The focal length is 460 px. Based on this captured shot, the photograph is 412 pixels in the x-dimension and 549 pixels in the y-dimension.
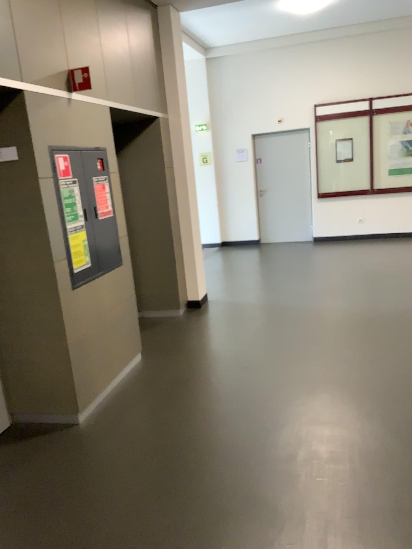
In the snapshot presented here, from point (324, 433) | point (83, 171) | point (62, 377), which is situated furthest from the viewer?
point (83, 171)

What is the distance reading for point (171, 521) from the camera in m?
2.13

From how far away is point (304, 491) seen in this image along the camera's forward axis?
87.9 inches

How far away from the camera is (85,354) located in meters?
3.13

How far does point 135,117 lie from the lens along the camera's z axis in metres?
4.37

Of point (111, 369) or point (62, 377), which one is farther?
point (111, 369)

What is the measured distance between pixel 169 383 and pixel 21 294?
1271mm

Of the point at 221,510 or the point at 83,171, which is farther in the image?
the point at 83,171

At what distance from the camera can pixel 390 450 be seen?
2.47m

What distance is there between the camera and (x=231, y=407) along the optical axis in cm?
305

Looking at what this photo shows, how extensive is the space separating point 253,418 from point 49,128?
2.18m

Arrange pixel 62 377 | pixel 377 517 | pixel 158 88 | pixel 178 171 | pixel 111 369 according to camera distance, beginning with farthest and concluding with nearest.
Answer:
pixel 178 171 > pixel 158 88 > pixel 111 369 > pixel 62 377 > pixel 377 517

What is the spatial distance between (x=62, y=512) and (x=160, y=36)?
417 cm

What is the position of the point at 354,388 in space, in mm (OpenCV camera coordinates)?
(1016, 816, 3143)

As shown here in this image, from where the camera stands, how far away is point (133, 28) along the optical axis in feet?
13.1

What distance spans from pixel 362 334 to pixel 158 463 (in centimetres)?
229

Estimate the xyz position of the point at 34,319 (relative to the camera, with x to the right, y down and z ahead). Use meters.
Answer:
(-1.09, 0.33, 2.93)

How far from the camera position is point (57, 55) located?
2.88 m

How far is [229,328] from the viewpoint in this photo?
4.52 metres

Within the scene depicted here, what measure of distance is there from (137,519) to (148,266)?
3.06m

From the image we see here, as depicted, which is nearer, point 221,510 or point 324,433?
point 221,510

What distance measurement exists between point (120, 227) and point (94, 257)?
20.0 inches

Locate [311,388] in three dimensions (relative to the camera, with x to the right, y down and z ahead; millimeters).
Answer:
(738, 833, 3205)
